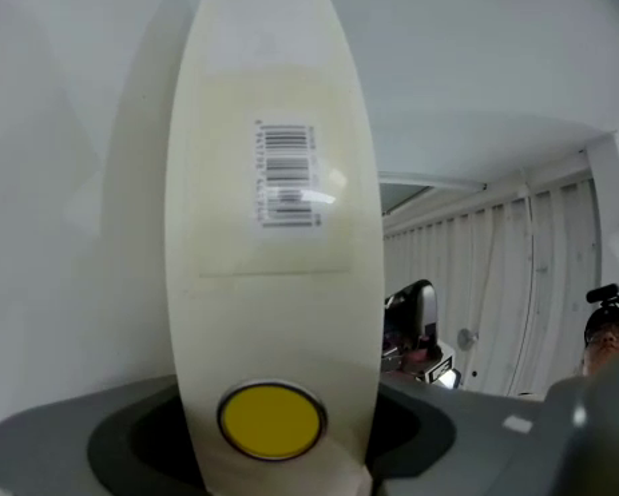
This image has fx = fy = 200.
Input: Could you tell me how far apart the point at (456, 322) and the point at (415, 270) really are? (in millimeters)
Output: 1138 mm
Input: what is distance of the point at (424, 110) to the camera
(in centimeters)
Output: 73.6 cm
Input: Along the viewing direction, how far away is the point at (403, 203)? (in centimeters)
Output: 269.9 cm
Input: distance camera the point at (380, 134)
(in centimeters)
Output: 95.6 cm
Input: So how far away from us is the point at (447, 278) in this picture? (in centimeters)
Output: 223.1 cm
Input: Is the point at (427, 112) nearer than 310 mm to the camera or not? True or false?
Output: false
